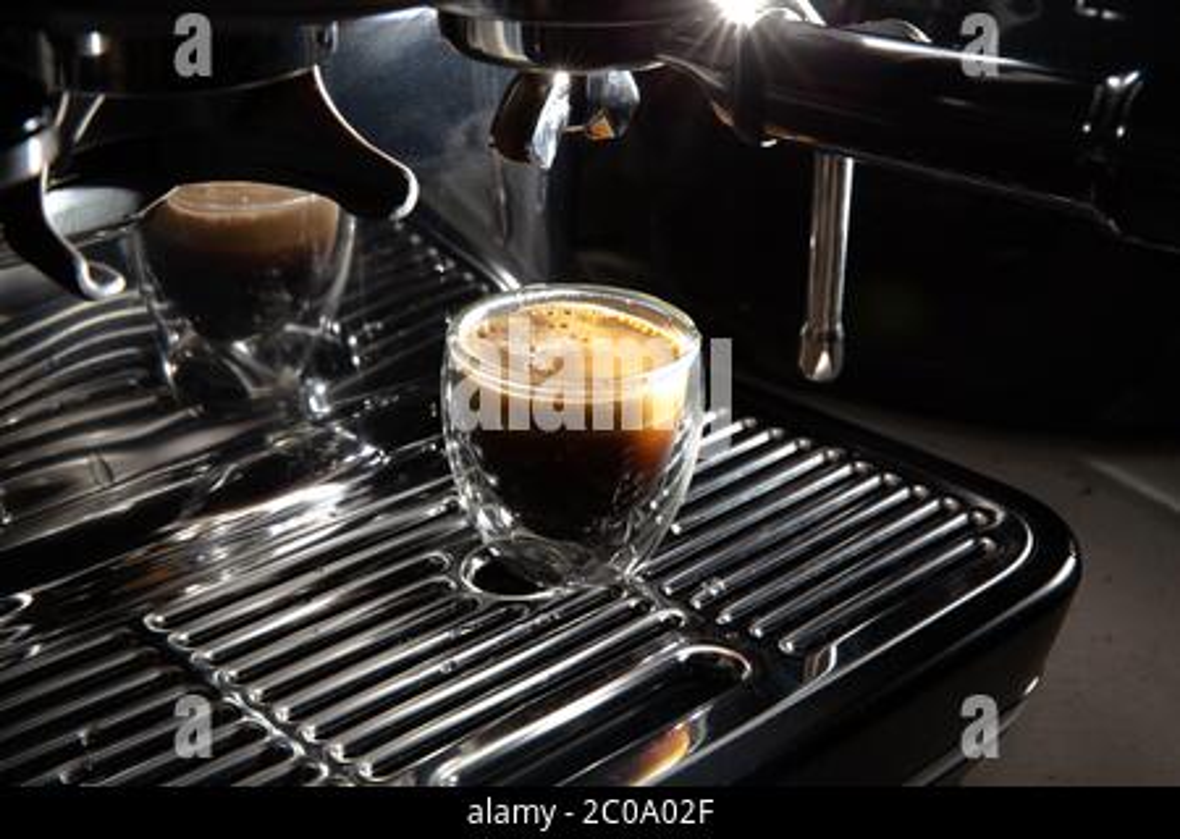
**Question:** Along the viewing direction, how far away is the glass cup rim at pixel <586, 297>? Tell me briefly.
**Answer:** Roughly 627 millimeters.

**Question:** Along the viewing direction, how far away is the small glass espresso cup at pixel <570, 431>? Tell me briefly.
**Answer:** Roughly 579 millimeters.

**Question:** How long is the glass cup rim at pixel <586, 297>, measured along its longest visible side? Answer in a sentence.
**Answer:** I'd say 61 millimeters.

**Question:** Measure the width of the small glass espresso cup at pixel <570, 431> from the image. Tell me briefly.
**Answer:** 59 millimeters wide.

